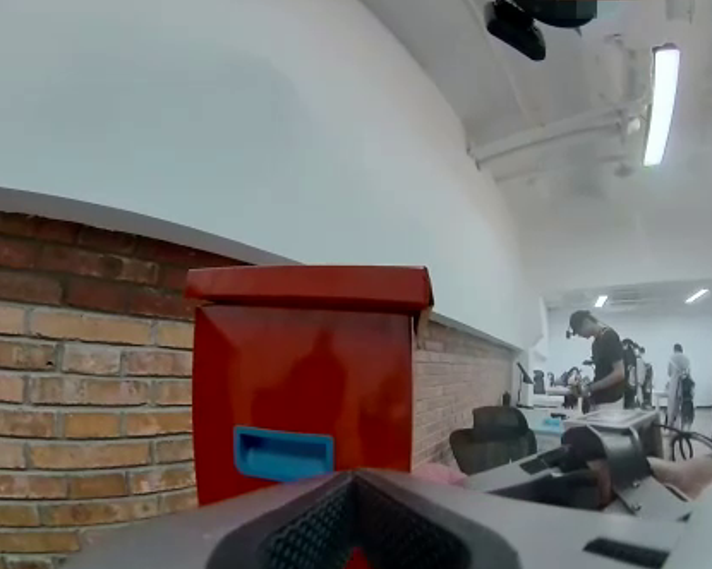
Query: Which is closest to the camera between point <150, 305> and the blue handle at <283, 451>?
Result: the blue handle at <283, 451>
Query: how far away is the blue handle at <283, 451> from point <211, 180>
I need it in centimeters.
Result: 47.1 cm
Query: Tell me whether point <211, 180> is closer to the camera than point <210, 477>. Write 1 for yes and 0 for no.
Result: 0
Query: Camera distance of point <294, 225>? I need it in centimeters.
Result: 55.9 cm
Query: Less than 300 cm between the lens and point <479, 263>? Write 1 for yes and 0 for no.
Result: 1
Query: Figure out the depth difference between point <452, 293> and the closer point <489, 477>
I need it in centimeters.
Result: 99.3 cm
